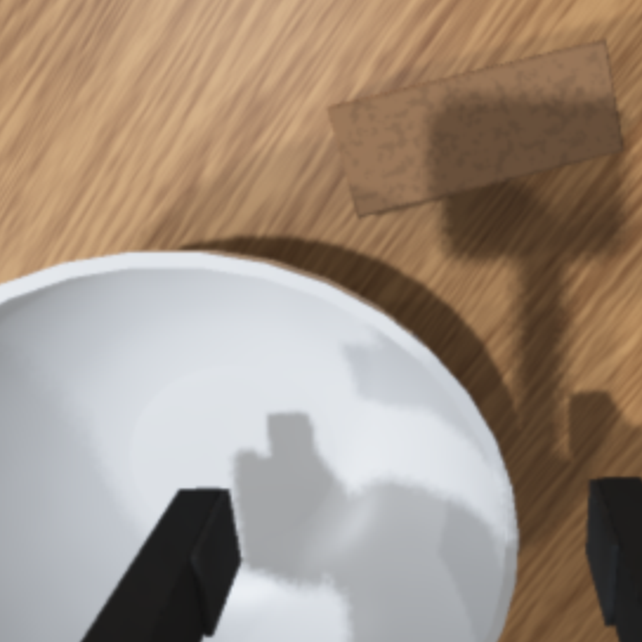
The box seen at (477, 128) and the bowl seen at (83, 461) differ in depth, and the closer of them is the box.
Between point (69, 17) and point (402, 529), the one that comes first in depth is point (69, 17).
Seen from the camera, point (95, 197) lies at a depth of 18 cm.
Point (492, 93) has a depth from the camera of 14 cm.
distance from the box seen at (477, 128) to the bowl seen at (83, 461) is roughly 14 cm
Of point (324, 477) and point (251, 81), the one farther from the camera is point (324, 477).
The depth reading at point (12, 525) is 20 cm.
